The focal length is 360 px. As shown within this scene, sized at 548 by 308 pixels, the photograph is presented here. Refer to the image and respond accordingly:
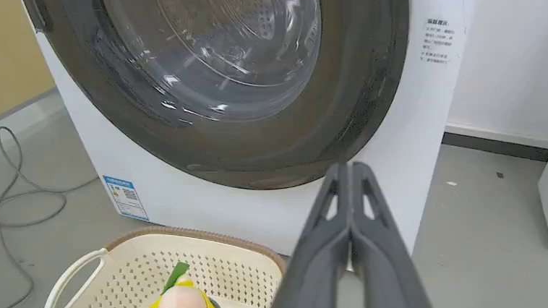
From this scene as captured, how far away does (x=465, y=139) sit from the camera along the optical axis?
2.998ft

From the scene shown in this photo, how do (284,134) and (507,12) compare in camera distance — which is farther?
(507,12)

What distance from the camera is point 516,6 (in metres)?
0.68

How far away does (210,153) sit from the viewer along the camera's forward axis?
53.9 cm

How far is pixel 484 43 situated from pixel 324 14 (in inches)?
23.32

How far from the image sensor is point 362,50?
1.155 feet

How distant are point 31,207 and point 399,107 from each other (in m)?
0.88

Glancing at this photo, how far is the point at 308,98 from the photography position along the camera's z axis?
43.0cm

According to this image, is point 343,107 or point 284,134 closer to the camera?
point 343,107

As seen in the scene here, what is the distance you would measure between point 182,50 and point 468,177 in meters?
0.72

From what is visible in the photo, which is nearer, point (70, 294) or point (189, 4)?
point (189, 4)

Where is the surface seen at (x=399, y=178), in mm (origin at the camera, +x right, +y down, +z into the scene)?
(172, 33, 473)

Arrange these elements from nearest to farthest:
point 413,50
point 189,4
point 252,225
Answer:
point 413,50, point 189,4, point 252,225

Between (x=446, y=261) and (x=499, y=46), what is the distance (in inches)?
19.91

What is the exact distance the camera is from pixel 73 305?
53.6 centimetres

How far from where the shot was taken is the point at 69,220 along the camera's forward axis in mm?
870

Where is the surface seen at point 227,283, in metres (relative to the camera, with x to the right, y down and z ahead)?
(-0.077, 0.217, 0.625)

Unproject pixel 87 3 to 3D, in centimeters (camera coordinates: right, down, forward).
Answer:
(-23.8, -19.6, 50.6)

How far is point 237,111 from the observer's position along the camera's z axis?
0.53 metres

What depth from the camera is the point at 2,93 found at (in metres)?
1.12

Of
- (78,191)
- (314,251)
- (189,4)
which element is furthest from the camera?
(78,191)

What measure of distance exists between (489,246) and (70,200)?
3.124ft

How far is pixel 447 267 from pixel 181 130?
0.55 meters
